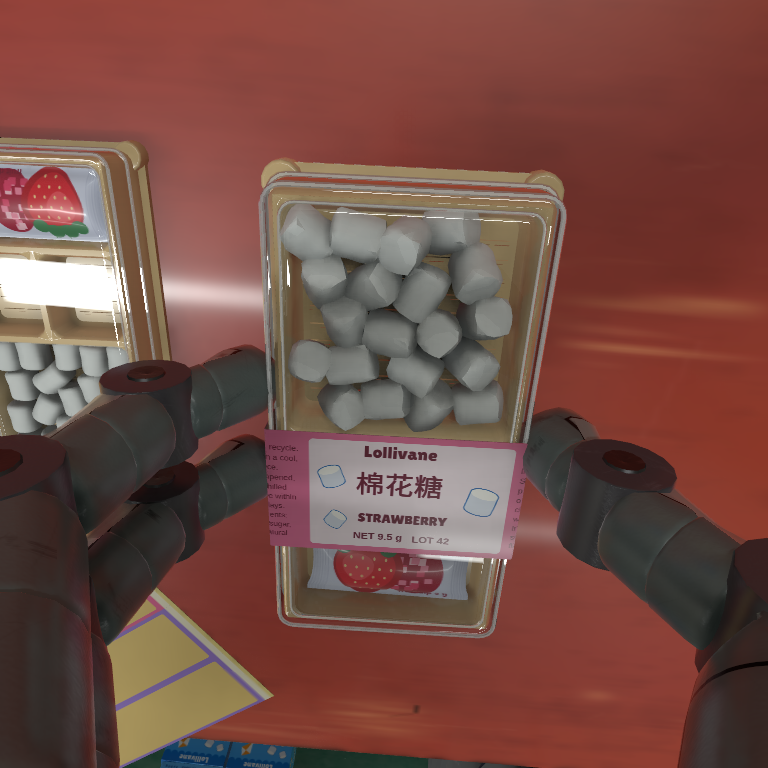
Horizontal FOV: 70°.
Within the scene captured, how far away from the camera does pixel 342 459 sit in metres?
0.122

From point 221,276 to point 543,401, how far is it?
12.3cm

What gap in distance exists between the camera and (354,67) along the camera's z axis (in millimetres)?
160

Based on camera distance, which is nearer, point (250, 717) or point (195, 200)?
point (195, 200)

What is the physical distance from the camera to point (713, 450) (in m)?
0.207

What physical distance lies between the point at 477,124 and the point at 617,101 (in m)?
0.041

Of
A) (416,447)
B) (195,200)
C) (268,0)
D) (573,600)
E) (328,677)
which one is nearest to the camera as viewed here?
(416,447)

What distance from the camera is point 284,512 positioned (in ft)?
0.422

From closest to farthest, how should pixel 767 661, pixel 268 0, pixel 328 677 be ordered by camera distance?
pixel 767 661 < pixel 268 0 < pixel 328 677

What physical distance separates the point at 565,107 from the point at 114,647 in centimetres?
29.3

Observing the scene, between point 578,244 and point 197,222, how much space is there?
12.5cm

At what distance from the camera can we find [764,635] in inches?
2.60

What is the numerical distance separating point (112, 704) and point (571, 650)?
0.230 m

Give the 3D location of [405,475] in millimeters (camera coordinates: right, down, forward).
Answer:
(5, 21, 123)

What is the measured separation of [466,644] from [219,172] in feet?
0.730

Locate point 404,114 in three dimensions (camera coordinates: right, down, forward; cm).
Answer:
(0.6, -8.1, 16.5)

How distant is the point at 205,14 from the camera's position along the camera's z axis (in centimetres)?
15.6

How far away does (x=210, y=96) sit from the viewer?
16.4cm

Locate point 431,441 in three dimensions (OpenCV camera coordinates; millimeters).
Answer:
(10, 13, 119)

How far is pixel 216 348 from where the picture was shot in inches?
7.76

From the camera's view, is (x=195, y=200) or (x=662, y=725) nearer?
(x=195, y=200)

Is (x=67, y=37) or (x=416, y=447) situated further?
(x=67, y=37)

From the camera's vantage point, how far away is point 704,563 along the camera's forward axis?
81 mm
